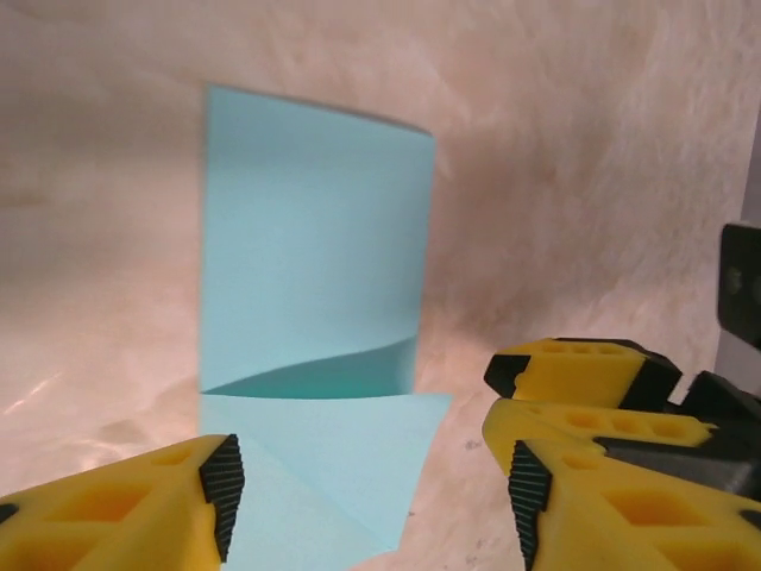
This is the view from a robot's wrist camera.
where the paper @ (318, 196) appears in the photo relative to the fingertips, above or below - Above.
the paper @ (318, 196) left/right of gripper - Left.
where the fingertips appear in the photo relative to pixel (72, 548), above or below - Above.
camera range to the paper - 17 centimeters.
